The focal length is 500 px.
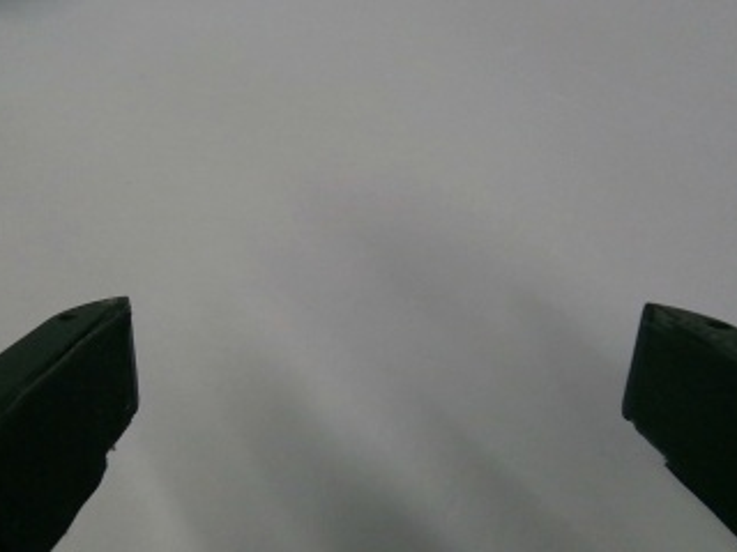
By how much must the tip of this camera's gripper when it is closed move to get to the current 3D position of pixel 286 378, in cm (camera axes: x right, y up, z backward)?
(-2.4, -2.4, -3.6)

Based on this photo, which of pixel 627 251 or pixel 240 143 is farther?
pixel 240 143

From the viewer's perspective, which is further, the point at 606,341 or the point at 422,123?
the point at 422,123

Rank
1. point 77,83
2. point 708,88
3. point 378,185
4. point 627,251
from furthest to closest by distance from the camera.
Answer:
point 77,83 > point 708,88 > point 378,185 > point 627,251

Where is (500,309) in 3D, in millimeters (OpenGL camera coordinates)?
(40, -10, -158)

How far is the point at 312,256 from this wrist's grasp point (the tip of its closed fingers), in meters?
0.065

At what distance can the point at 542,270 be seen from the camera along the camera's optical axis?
6.53 inches

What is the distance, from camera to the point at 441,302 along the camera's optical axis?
161mm

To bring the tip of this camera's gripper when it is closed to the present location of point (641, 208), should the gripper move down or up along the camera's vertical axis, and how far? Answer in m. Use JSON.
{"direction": "up", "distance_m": 0.030}

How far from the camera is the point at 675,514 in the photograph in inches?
4.92

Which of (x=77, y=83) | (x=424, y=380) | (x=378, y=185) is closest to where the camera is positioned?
(x=424, y=380)

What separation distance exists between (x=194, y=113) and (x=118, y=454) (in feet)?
0.493

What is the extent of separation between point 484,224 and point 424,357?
0.181ft

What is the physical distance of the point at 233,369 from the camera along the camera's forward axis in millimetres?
151

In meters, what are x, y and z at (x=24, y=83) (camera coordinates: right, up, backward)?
(-0.178, 0.100, -0.244)

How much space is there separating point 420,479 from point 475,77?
17.1 centimetres

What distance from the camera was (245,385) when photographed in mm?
148

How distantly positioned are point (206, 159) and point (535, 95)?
0.458ft

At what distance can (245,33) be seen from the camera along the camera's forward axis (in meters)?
0.256

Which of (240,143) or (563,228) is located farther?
(240,143)

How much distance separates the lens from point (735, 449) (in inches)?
2.81

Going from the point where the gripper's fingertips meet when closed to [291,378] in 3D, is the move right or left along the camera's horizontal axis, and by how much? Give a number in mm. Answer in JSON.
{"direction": "left", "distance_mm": 23}

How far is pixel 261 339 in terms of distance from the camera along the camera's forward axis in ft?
0.512

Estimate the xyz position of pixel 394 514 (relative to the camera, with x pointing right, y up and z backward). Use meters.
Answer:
(0.006, -0.060, -0.127)

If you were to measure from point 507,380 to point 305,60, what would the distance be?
17.7 centimetres

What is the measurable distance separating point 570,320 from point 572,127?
88mm

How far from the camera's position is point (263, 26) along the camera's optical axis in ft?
0.847
